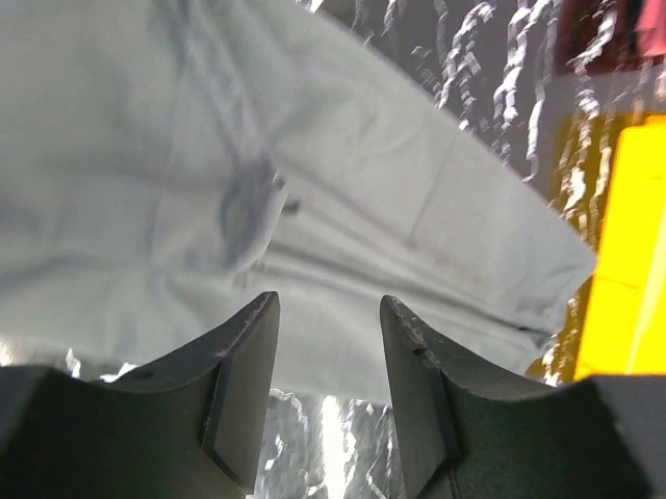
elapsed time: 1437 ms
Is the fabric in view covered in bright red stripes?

No, it's plain grey.

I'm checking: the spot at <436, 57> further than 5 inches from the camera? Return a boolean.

true

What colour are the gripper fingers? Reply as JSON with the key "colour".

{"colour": "black"}

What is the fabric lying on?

The fabric is lying on a shiny, reflective surface.

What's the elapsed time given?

The elapsed time is 1437 ms.

